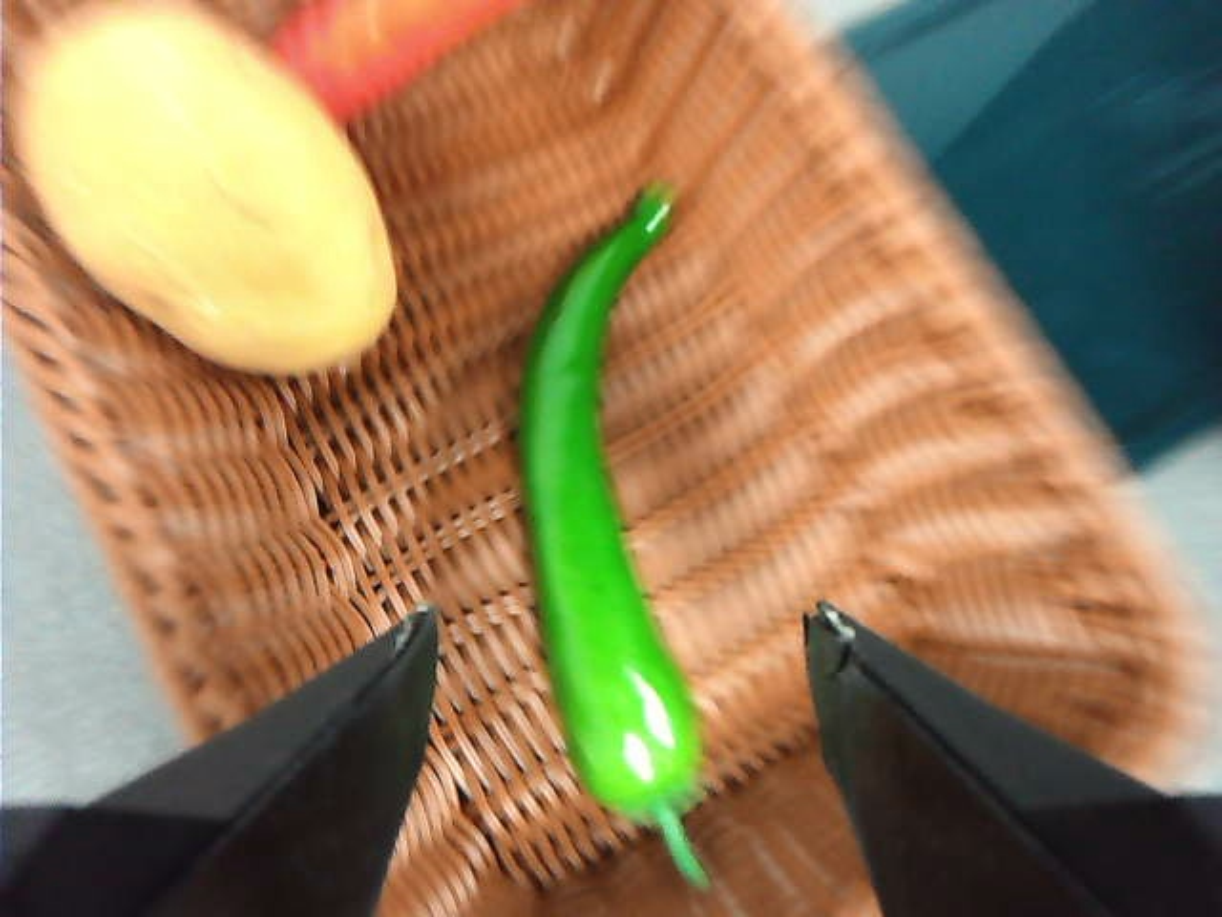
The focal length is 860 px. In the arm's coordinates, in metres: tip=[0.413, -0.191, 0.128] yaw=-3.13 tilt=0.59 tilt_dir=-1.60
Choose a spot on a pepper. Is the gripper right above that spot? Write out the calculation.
Pepper: pixel (587, 556)
Where the gripper would land: (617, 646)
Error right in the image ~ -0.008 m
Error up in the image ~ 0.022 m
Image right, in the arm's axes = (cos(yaw), sin(yaw)) = (cos(-3.13), sin(-3.13)) = (-1.000, -0.012)
Image up, in the arm's axes = (-sin(yaw), cos(yaw)) = (0.012, -1.000)
Move = error right * image right + error up * image up = -0.008 * (-1.000, -0.012) + 0.022 * (0.012, -1.000) = (0.008, -0.022) m
Target = tip + move = (0.413, -0.191) + (0.008, -0.022) = (0.421, -0.213) m
Length of the move = sqrt(0.008**2 + (-0.022)**2) = 0.023 m
Lined up (within 0.02 m)? 0.023 >= 0.02, so no
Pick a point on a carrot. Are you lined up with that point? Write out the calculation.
Carrot: pixel (371, 33)
Where the gripper would land: (617, 646)
Error right in the image ~ -0.065 m
Error up in the image ~ 0.160 m
Image right, in the arm's axes = (cos(yaw), sin(yaw)) = (cos(-3.13), sin(-3.13)) = (-1.000, -0.012)
Image up, in the arm's axes = (-sin(yaw), cos(yaw)) = (0.012, -1.000)
Move = error right * image right + error up * image up = -0.065 * (-1.000, -0.012) + 0.160 * (0.012, -1.000) = (0.067, -0.159) m
Target = tip + move = (0.413, -0.191) + (0.067, -0.159) = (0.480, -0.350) m
Length of the move = sqrt(0.067**2 + (-0.159)**2) = 0.173 m
Lined up (within 0.02 m)? 0.173 >= 0.02, so no
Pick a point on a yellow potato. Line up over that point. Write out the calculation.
Yellow potato: pixel (201, 193)
Where the gripper would land: (617, 646)
Error right in the image ~ -0.090 m
Error up in the image ~ 0.095 m
Image right, in the arm's axes = (cos(yaw), sin(yaw)) = (cos(-3.13), sin(-3.13)) = (-1.000, -0.012)
Image up, in the arm's axes = (-sin(yaw), cos(yaw)) = (0.012, -1.000)
Move = error right * image right + error up * image up = -0.090 * (-1.000, -0.012) + 0.095 * (0.012, -1.000) = (0.091, -0.094) m
Target = tip + move = (0.413, -0.191) + (0.091, -0.094) = (0.504, -0.285) m
Length of the move = sqrt(0.091**2 + (-0.094)**2) = 0.131 m
Lined up before moving (within 0.02 m)? 0.131 >= 0.02, so no
